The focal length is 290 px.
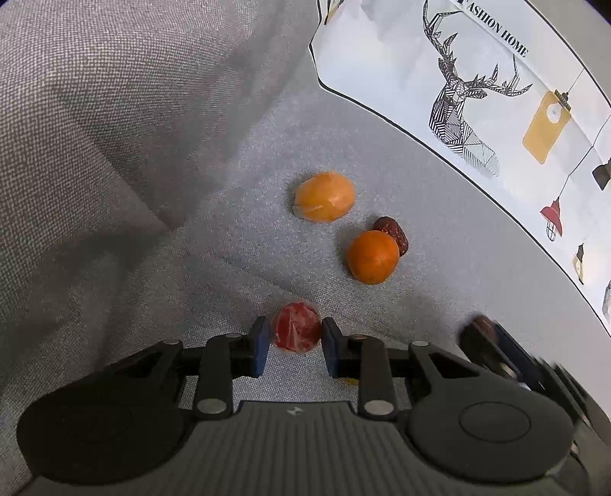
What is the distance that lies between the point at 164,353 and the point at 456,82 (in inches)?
16.26

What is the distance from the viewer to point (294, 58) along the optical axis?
19.4 cm

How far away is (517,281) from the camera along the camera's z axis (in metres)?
0.269

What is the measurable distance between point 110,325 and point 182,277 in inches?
2.29

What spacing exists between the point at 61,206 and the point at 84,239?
0.024 metres

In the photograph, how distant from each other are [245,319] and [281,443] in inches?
5.28

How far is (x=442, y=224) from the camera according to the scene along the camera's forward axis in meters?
0.252

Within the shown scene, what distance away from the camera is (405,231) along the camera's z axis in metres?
0.235

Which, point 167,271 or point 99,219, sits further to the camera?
point 167,271

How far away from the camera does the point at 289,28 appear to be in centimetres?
15.6

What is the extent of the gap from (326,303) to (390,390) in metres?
0.132

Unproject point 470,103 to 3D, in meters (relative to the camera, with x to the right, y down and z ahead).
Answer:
(0.231, -0.202, 0.287)

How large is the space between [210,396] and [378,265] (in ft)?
0.486

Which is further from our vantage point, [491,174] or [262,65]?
[491,174]

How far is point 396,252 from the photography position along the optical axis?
19.4cm

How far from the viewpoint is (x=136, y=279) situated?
161 millimetres

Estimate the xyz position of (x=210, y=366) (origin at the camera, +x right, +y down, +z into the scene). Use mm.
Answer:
(-26, 34, 79)

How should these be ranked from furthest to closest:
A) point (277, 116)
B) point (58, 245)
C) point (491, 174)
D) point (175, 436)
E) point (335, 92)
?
1. point (491, 174)
2. point (335, 92)
3. point (277, 116)
4. point (58, 245)
5. point (175, 436)

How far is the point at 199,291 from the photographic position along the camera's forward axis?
0.578ft

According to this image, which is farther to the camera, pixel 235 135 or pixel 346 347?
pixel 235 135

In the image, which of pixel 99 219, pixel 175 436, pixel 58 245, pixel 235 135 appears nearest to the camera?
pixel 175 436

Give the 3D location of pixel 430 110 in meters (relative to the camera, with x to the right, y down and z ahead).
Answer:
(0.164, -0.178, 0.288)

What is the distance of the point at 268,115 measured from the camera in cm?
21.5
